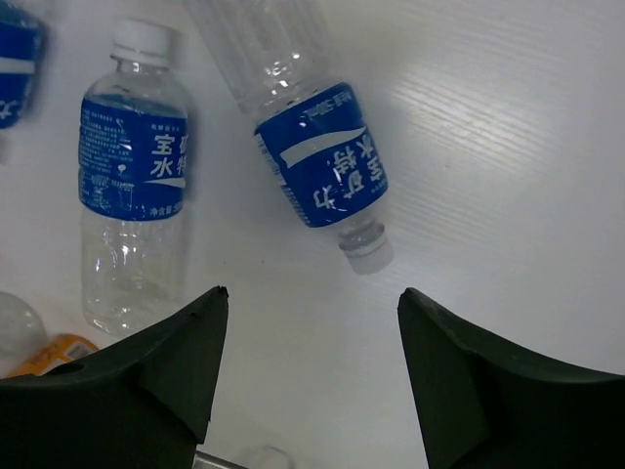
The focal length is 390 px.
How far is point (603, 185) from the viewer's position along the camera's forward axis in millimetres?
251

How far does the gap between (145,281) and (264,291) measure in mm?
102

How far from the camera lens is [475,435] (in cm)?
7.9

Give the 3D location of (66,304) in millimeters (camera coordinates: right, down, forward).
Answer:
(-228, 59, 343)

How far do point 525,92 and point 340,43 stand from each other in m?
0.119

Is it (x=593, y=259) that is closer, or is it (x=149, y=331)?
(x=149, y=331)

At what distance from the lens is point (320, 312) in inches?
12.33

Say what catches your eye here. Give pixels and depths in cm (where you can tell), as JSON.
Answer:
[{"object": "clear bottle", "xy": [12, 323]}, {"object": "orange bottle", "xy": [54, 355], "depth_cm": 33.5}, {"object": "labelled bottle", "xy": [322, 166], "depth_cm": 20.6}, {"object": "table", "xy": [508, 195], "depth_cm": 26.1}]

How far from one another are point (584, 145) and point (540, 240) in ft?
0.224

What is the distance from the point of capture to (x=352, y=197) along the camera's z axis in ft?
0.699

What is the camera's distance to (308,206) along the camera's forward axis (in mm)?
219

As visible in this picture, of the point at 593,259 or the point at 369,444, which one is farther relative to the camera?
the point at 369,444

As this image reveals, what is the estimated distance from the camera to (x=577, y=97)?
23.4 centimetres

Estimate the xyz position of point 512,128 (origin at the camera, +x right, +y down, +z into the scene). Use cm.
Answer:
(12.4, -7.1, 24.5)

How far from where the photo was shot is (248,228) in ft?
0.961

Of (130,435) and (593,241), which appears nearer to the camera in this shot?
(130,435)

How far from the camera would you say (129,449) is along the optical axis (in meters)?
0.070

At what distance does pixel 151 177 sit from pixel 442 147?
18.7 cm
